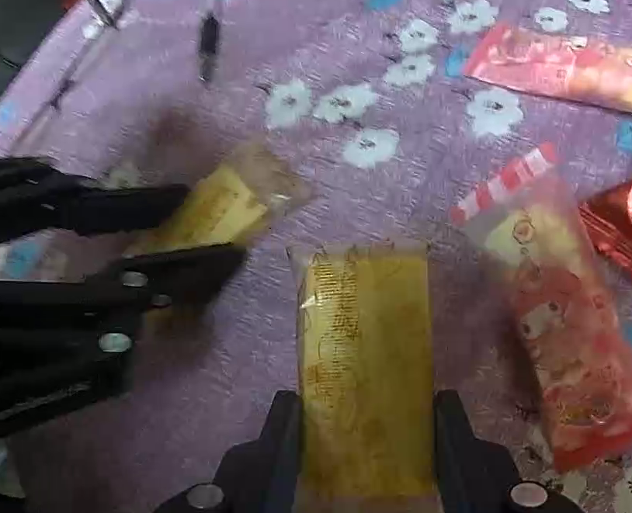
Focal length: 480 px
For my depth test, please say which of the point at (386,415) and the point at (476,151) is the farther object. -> The point at (476,151).
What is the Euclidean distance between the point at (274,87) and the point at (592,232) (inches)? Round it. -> They're about 6 inches apart.
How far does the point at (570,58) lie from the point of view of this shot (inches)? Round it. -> Roughly 6 inches from the viewpoint.
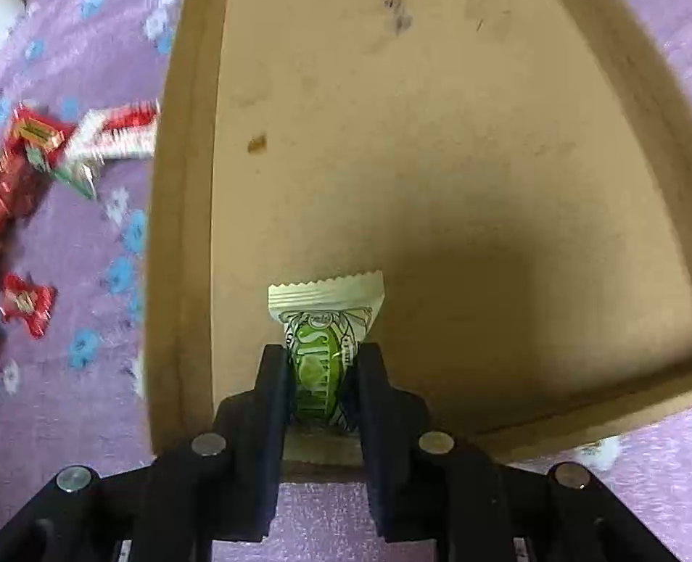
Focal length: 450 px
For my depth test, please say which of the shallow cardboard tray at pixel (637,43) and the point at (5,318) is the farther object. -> The point at (5,318).
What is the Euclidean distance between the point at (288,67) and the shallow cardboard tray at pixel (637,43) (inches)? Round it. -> They're about 7 inches apart.
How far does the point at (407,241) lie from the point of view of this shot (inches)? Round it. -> Roughly 7 inches from the viewpoint.
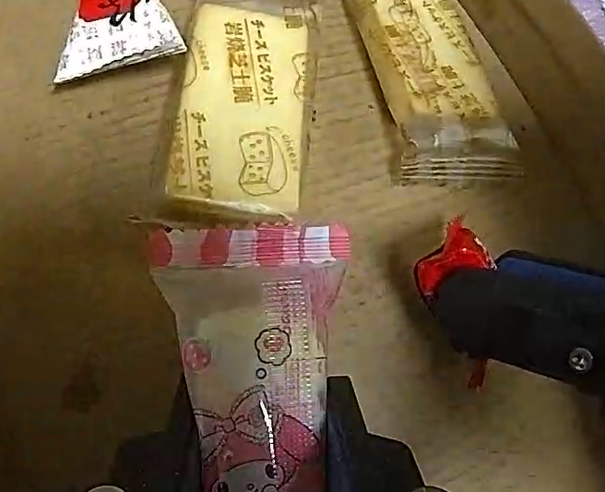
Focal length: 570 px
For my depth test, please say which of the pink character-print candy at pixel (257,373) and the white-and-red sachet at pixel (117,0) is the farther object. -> The white-and-red sachet.
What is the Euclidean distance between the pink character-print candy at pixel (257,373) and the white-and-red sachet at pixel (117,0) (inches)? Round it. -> They're about 4 inches apart.
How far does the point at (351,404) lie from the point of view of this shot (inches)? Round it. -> Roughly 4 inches from the viewpoint.
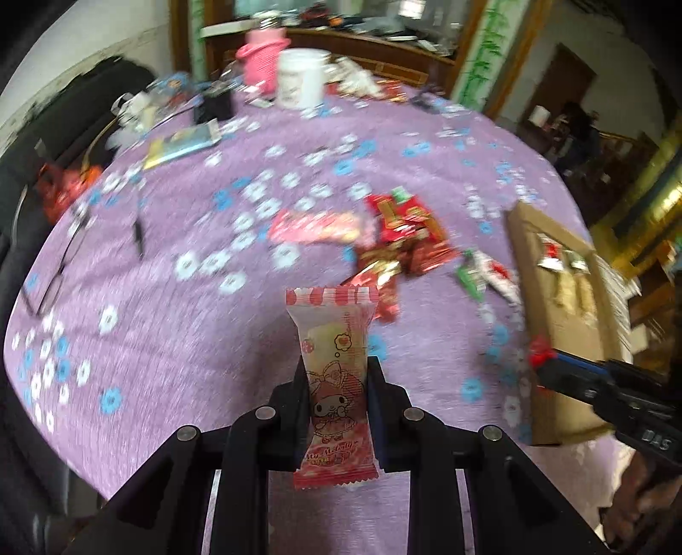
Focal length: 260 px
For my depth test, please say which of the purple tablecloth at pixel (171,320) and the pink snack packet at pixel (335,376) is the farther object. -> The purple tablecloth.
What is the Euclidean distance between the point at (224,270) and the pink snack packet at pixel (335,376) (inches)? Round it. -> They're about 6 inches apart.
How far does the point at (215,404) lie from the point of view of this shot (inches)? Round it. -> Roughly 6 inches from the viewpoint.
